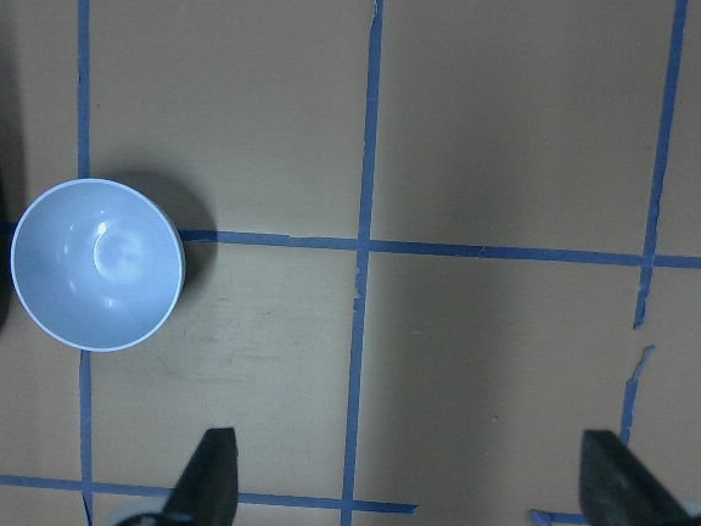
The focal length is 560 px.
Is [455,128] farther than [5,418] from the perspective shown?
No

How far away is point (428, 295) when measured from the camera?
491 mm

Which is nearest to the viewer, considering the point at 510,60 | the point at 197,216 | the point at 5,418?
the point at 510,60

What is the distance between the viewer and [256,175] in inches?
18.90

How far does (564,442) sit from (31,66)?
22.24 inches

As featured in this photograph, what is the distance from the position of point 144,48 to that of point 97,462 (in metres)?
0.37

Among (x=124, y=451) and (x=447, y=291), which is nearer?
(x=447, y=291)

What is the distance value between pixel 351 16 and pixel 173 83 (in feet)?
0.52

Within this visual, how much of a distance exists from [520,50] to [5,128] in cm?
43.9

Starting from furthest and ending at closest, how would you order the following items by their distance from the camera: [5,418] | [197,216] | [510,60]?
1. [5,418]
2. [197,216]
3. [510,60]

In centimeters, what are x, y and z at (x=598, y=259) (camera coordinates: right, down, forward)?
(21.0, -0.3, 48.0)

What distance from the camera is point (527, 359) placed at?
0.50 meters

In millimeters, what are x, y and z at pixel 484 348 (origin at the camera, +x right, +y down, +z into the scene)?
(118, 75, 496)

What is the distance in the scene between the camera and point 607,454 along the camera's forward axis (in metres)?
0.13

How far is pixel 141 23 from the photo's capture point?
18.22 inches

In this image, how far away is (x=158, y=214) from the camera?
43.9cm

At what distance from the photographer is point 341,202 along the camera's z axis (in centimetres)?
48.1

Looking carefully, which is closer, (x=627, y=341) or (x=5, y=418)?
(x=627, y=341)

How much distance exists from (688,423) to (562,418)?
0.11 m

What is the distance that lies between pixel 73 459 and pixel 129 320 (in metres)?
0.16

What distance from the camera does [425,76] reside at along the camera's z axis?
1.518 ft

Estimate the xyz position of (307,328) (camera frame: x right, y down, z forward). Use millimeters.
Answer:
(-38, 57, 499)

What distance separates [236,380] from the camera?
1.670 feet
